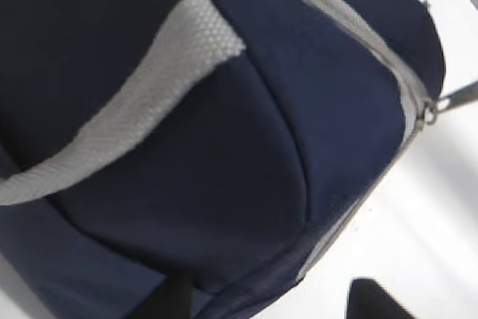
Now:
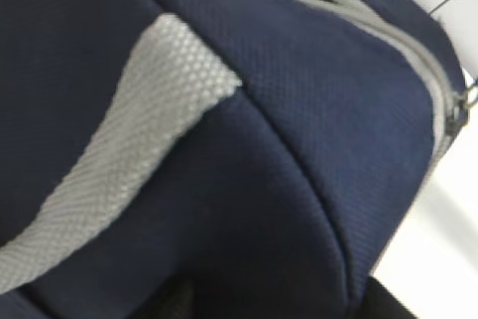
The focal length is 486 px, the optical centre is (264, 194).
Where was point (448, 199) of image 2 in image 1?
[458, 157]
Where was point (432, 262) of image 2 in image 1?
[435, 216]
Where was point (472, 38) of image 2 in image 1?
out of view
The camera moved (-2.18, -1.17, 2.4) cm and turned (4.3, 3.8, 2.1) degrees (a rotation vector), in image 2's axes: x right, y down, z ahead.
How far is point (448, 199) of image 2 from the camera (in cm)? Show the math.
Same point in image 1: (458, 157)
Lens distortion: small
With the camera's turn undone = (458, 157) rotated by (-4.3, -3.8, -2.1) degrees = (420, 188)
Shift in x = 420 - 448 = -28 px
Pixels from centre = 420 - 264 = 156 px
Depth = (focal length · move right - pixels from centre · move ahead) / shift = (486 · (-2.18) - 156 · 2.4) / (-28) = (-1059.48 - 374.4) / (-28) = -1433.88 / (-28) = 51.2 cm
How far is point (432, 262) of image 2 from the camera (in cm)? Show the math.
Same point in image 1: (435, 216)
Lens distortion: small
With the camera's turn undone = (435, 216) rotated by (-4.3, -3.8, -2.1) degrees = (402, 246)
Shift in x = 402 - 432 = -30 px
Pixels from centre = 402 - 264 = 138 px
Depth = (focal length · move right - pixels from centre · move ahead) / shift = (486 · (-2.18) - 138 · 2.4) / (-30) = (-1059.48 - 331.2) / (-30) = -1390.68 / (-30) = 46.4 cm
